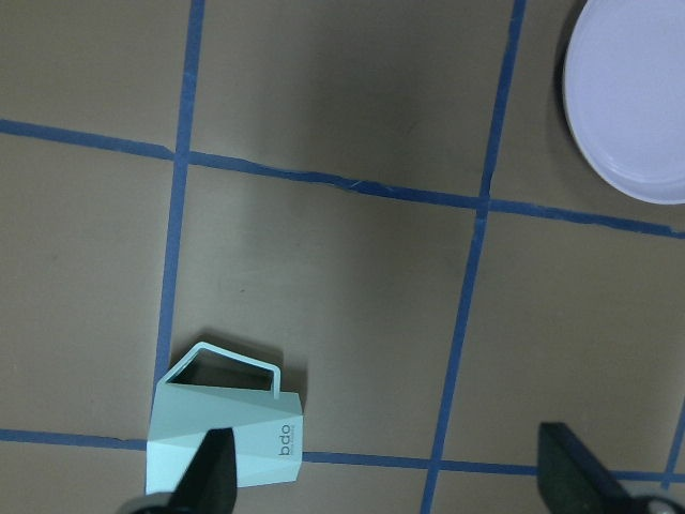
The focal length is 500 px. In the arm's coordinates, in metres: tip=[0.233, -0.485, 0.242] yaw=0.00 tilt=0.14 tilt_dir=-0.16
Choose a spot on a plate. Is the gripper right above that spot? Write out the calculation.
Plate: pixel (630, 101)
Where the gripper would land: (319, 288)
Gap right in the image ≈ 0.260 m
Gap up in the image ≈ 0.148 m
Image right, in the arm's axes = (cos(yaw), sin(yaw)) = (cos(0.00), sin(0.00)) = (1.000, 0.000)
Image up, in the arm's axes = (-sin(yaw), cos(yaw)) = (0.000, 1.000)
Move = gap right × image right + gap up × image up = 0.260 × (1.000, 0.000) + 0.148 × (0.000, 1.000) = (0.260, 0.148) m
New position = tip + move = (0.233, -0.485) + (0.260, 0.148) = (0.493, -0.337) m
Distance to move = √(0.260² + 0.148²) = 0.299 m
Lined up (within 0.02 m)? 0.299 ≥ 0.02, so no
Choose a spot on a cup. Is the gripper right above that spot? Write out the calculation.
Cup: pixel (262, 437)
Where the gripper would land: (319, 288)
Gap right in the image ≈ -0.048 m
Gap up in the image ≈ -0.095 m
Image right, in the arm's axes = (cos(yaw), sin(yaw)) = (cos(0.00), sin(0.00)) = (1.000, 0.000)
Image up, in the arm's axes = (-sin(yaw), cos(yaw)) = (0.000, 1.000)
Move = gap right × image right + gap up × image up = -0.048 × (1.000, 0.000) + (-0.095) × (0.000, 1.000) = (-0.048, -0.095) m
New position = tip + move = (0.233, -0.485) + (-0.048, -0.095) = (0.185, -0.580) m
Distance to move = √((-0.048)² + (-0.095)²) = 0.106 m
Lined up (within 0.02 m)? 0.106 ≥ 0.02, so no
